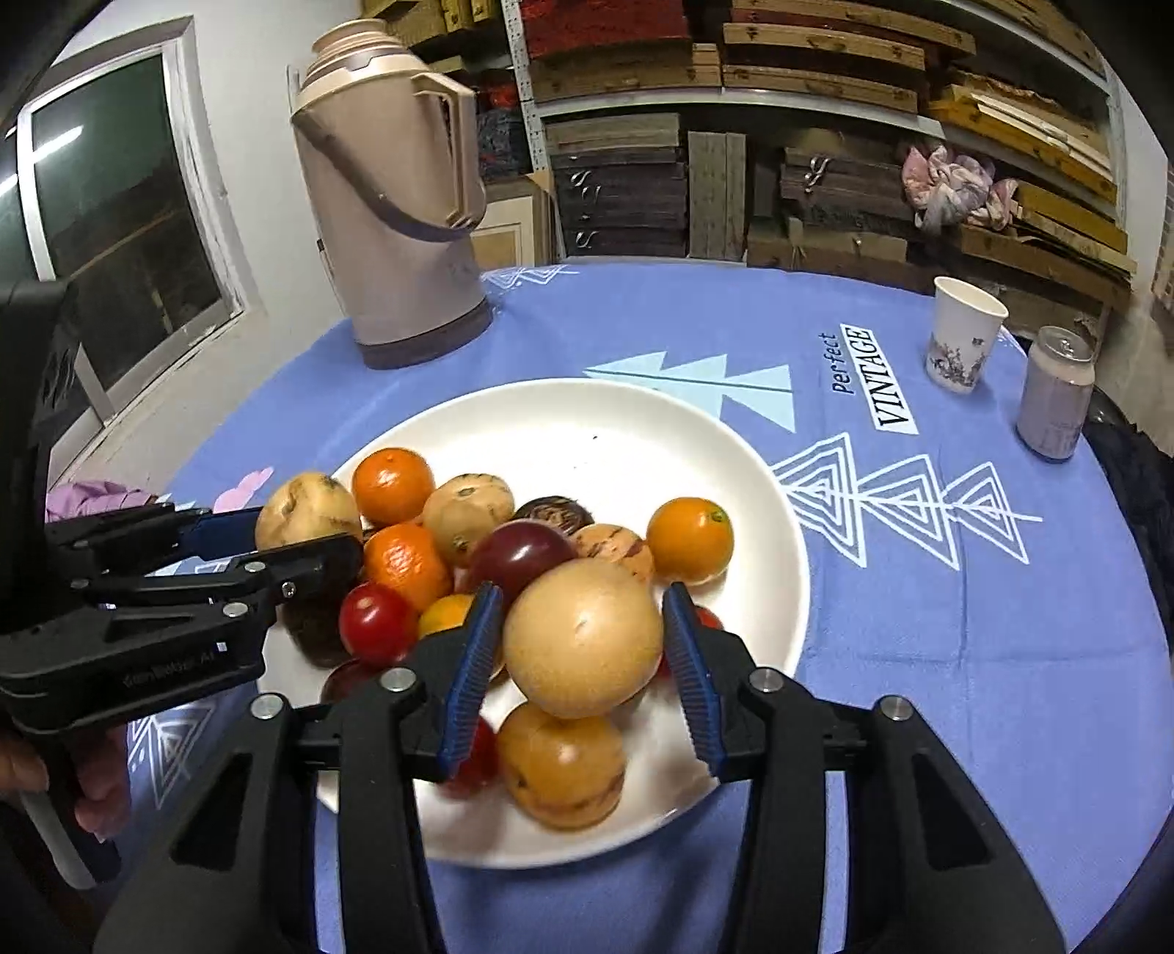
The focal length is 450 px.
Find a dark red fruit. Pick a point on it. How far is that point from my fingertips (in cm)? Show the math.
Where the fingertips would meet: at (583, 608), depth ≈ 12.9 cm
Dark red fruit: at (519, 551), depth ≈ 15.0 cm
Forward = object depth - fingertip depth = 15.0 - 12.9 = 2.1 cm
Right of the fingertips ≈ -2.1 cm
Down from the fingertips ≈ -1.4 cm
Total distance = √(forward² + right² + down²) = √(2.1² + (-2.1)² + (-1.4)²) = 3.3 cm
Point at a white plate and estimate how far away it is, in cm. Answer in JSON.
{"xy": [621, 448], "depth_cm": 26.1}
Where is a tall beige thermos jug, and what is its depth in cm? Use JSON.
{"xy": [397, 194], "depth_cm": 31.6}
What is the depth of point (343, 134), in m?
0.263
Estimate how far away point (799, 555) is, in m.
0.162
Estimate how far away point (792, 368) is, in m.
0.327
